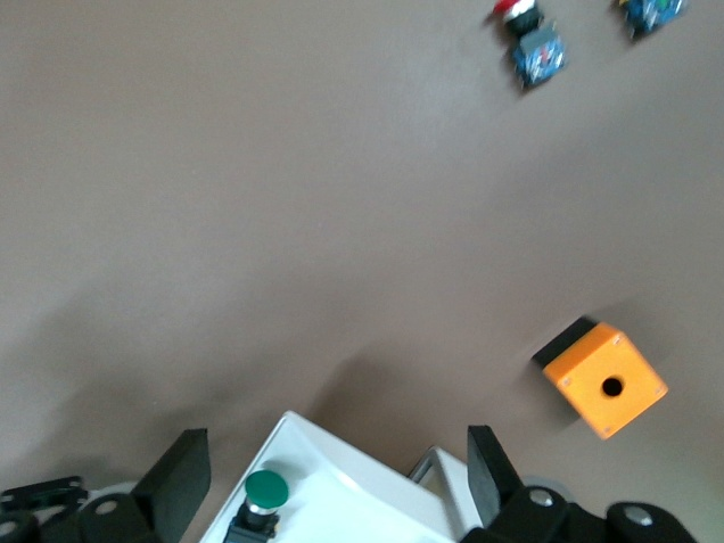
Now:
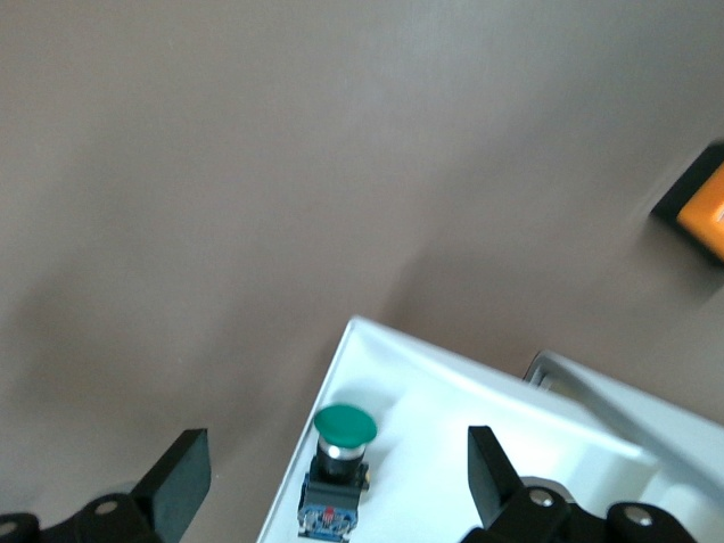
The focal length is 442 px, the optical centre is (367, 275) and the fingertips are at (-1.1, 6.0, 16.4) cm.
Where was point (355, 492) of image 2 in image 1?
[264, 538]
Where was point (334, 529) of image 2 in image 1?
out of view
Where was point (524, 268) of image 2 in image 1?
[432, 381]
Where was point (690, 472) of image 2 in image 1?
out of view
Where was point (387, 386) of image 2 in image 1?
[303, 462]
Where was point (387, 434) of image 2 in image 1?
[297, 498]
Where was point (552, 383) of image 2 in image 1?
[432, 475]
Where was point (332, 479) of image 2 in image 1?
[249, 526]
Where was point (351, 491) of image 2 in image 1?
[261, 537]
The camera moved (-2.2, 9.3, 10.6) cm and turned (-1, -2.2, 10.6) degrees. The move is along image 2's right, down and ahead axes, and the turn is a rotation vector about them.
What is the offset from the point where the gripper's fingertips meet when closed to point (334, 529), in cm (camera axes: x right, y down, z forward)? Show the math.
Same point in image 1: out of view, so can't triangulate
Depth ≈ 26.1 cm
Right of the camera ≈ -2.0 cm
Down from the camera ≈ 15.2 cm
Offset = (right, down, depth) - fingertips = (-2.0, 15.2, 26.1) - (-1.1, 6.0, 16.4) = (-0.9, 9.2, 9.7) cm
Between the fingers? no
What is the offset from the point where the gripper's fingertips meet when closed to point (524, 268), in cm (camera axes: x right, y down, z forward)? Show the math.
Same point in image 1: (432, 381)
Lens distortion: small
Corrected for the turn = (432, 381) rotated by (1, 2.2, -10.6) degrees = (467, 358)
Disparity in y = 358 - 268 = 90 px
Pixels from centre = 358 - 275 = 83 px
Depth = (focal length × move down - pixels from centre × move ahead) / disparity = (442 × 9.3 - 83 × 10.6) / 90 = (4110.6 - 879.8) / 90 = 3230.8 / 90 = 35.9 cm
Right of the camera = (x - centre x) × depth / focal length = (524 - 367) × 35.9 / 442 = 12.8 cm
Down from the camera = (y - centre y) × depth / focal length = (268 - 275) × 35.9 / 442 = -0.6 cm
Offset = (right, down, depth) - fingertips = (12.8, -0.6, 35.9) - (-1.1, 6.0, 16.4) = (13.9, -6.6, 19.5) cm
Between the fingers? no
